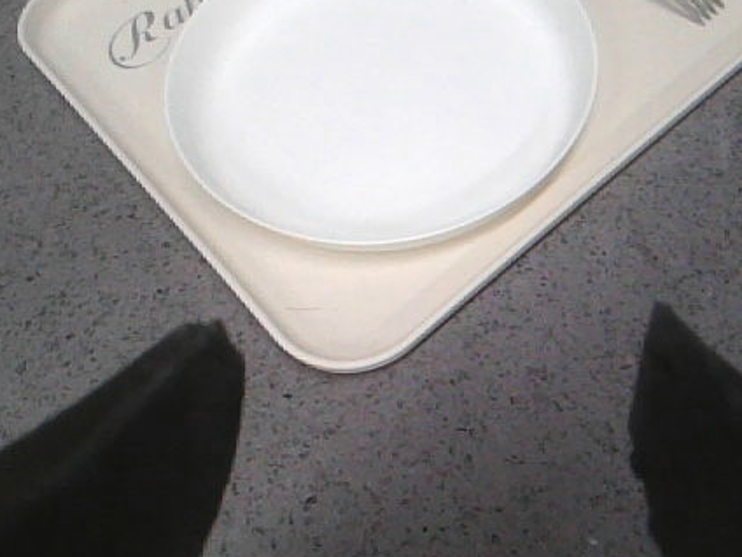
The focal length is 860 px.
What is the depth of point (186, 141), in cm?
35.0
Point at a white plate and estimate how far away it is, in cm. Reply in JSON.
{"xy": [384, 81], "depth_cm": 38.1}
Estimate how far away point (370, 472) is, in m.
0.29
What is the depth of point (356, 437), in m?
0.30
